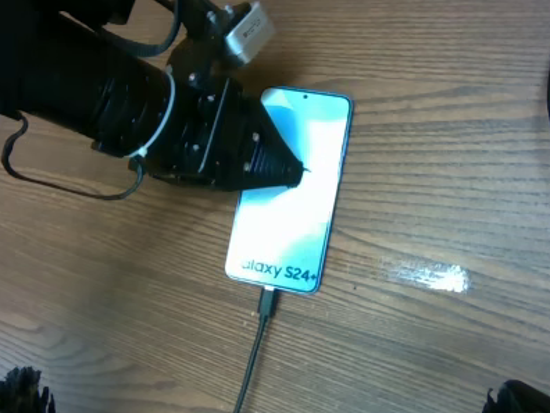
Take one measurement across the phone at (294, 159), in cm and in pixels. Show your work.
Physical size ≈ 16.1 cm
Edge pixels: (270, 286), (308, 90)
Size in the image = √((308 − 270)² + (286 − 90)²) = 200 px
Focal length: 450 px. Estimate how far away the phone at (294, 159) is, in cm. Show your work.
Depth = focal length × physical size / size in the image = 450 × 16.1 / 200 = 36.2 cm
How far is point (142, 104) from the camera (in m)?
0.255
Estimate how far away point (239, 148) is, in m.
0.293
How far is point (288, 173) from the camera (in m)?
0.339
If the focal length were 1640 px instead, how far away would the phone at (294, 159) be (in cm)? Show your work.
Depth = focal length × physical size / size in the image = 1640 × 16.1 / 200 = 132.0 cm
